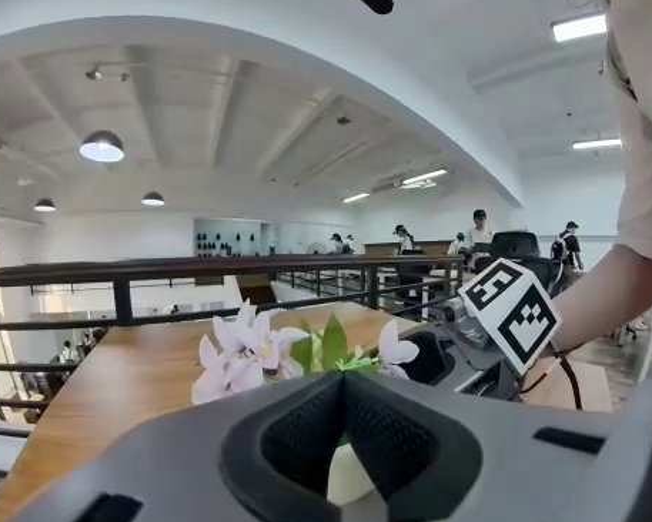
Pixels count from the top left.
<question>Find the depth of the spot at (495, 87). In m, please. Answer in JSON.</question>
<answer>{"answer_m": 2.05}</answer>
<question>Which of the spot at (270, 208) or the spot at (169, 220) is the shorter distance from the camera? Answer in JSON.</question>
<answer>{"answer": "spot at (169, 220)"}</answer>
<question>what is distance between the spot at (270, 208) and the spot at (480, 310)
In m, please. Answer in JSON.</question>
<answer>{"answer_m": 6.61}</answer>
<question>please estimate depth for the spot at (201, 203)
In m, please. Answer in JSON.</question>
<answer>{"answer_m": 5.42}</answer>
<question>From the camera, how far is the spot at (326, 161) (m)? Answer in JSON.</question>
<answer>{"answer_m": 5.24}</answer>
